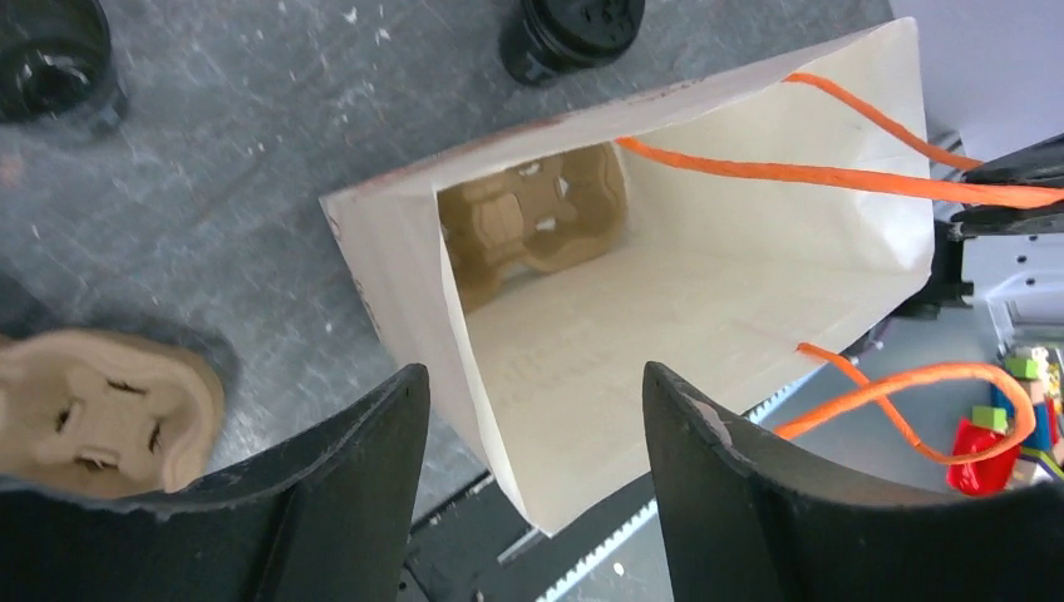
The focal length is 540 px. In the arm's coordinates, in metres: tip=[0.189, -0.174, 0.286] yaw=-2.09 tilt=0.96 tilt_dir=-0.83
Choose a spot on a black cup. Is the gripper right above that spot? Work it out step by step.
Black cup: at (566, 36)
Going straight down, the gripper lands at: (388, 334)
Gap right in the image ≈ 0.098 m
Gap up in the image ≈ 0.194 m
Image right, in the arm's axes = (cos(yaw), sin(yaw)) = (cos(-2.09), sin(-2.09)) = (-0.496, -0.868)
Image up, in the arm's axes = (-sin(yaw), cos(yaw)) = (0.868, -0.496)
Move = gap right * image right + gap up * image up = 0.098 * (-0.496, -0.868) + 0.194 * (0.868, -0.496) = (0.120, -0.181) m
Target = tip + move = (0.189, -0.174) + (0.120, -0.181) = (0.309, -0.355) m
Distance to move = sqrt(0.120^2 + (-0.181)^2) = 0.217 m
Lined up (within 0.02 m)? 0.217 >= 0.02, so no
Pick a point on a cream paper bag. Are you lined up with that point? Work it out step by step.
Cream paper bag: at (755, 266)
Going straight down, the gripper lands at: (388, 334)
Gap right in the image ≈ 0.222 m
Gap up in the image ≈ 0.045 m
Image right, in the arm's axes = (cos(yaw), sin(yaw)) = (cos(-2.09), sin(-2.09)) = (-0.496, -0.868)
Image up, in the arm's axes = (-sin(yaw), cos(yaw)) = (0.868, -0.496)
Move = gap right * image right + gap up * image up = 0.222 * (-0.496, -0.868) + 0.045 * (0.868, -0.496) = (-0.071, -0.215) m
Target = tip + move = (0.189, -0.174) + (-0.071, -0.215) = (0.118, -0.389) m
Distance to move = sqrt((-0.071)^2 + (-0.215)^2) = 0.226 m
Lined up (within 0.02 m)? 0.226 >= 0.02, so no
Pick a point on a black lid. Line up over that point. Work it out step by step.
Black lid: at (607, 38)
Going straight down, the gripper lands at: (388, 334)
Gap right in the image ≈ 0.128 m
Gap up in the image ≈ 0.197 m
Image right, in the arm's axes = (cos(yaw), sin(yaw)) = (cos(-2.09), sin(-2.09)) = (-0.496, -0.868)
Image up, in the arm's axes = (-sin(yaw), cos(yaw)) = (0.868, -0.496)
Move = gap right * image right + gap up * image up = 0.128 * (-0.496, -0.868) + 0.197 * (0.868, -0.496) = (0.108, -0.209) m
Target = tip + move = (0.189, -0.174) + (0.108, -0.209) = (0.297, -0.383) m
Distance to move = sqrt(0.108^2 + (-0.209)^2) = 0.235 m
Already lined up (within 0.02 m)? 0.235 >= 0.02, so no
